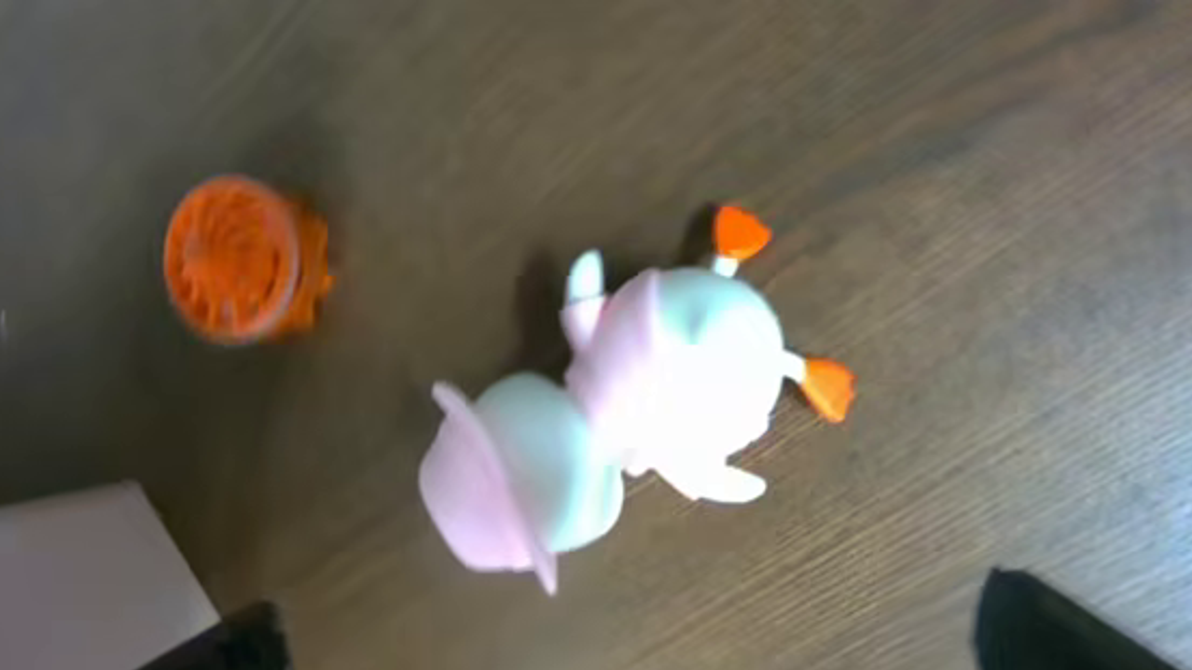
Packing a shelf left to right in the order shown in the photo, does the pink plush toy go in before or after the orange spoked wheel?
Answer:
After.
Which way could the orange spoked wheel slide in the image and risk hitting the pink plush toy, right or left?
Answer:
Right.
